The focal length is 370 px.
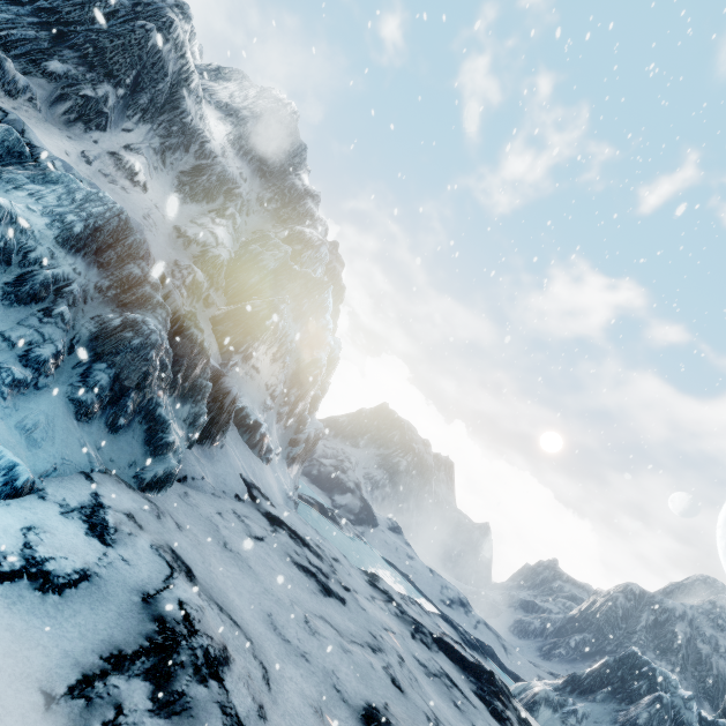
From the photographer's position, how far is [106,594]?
5.26 metres

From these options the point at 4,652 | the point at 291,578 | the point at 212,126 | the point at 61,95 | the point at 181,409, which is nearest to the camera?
the point at 4,652

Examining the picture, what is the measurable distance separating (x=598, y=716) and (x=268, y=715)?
89.2ft

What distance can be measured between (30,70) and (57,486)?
21851 mm

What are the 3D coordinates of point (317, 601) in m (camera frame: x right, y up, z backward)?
(-1.45, -7.63, -11.80)

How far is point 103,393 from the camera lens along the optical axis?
868 cm

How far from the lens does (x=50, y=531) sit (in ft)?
17.9

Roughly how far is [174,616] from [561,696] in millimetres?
29302

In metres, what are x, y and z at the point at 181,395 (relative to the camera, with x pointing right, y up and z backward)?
(-6.24, -1.10, -12.70)

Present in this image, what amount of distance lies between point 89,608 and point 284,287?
24.9 metres

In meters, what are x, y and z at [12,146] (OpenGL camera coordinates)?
(-9.17, 5.67, -9.65)

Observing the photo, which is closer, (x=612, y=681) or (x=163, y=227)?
(x=163, y=227)

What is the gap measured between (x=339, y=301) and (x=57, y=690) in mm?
46210

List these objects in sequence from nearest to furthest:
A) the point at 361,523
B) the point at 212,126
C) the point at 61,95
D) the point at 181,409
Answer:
the point at 181,409 < the point at 61,95 < the point at 212,126 < the point at 361,523

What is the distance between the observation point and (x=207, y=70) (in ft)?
114

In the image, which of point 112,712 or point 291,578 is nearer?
point 112,712

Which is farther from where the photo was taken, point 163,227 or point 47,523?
point 163,227

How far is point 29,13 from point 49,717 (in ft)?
94.5

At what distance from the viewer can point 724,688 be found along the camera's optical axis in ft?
160

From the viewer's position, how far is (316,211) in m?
38.9

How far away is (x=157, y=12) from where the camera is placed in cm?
2238

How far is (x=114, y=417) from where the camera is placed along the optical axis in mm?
8957

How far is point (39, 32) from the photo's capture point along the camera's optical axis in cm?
1820
